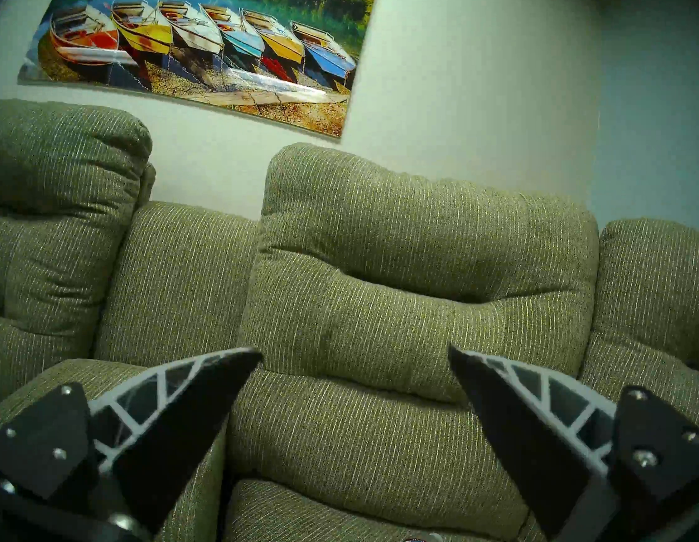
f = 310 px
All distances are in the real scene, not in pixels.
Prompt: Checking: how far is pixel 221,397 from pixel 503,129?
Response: That's roughly 1334 mm.

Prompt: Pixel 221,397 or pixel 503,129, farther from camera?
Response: I'd go with pixel 503,129.

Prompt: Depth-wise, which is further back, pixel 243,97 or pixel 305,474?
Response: It would be pixel 243,97.

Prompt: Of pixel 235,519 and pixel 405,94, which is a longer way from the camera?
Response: Pixel 405,94 is more distant.

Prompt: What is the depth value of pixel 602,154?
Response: 1154 mm or so.

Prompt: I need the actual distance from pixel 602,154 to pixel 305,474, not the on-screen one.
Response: Roughly 1612 mm.

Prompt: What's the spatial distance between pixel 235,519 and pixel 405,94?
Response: Around 1226 mm, point to point.

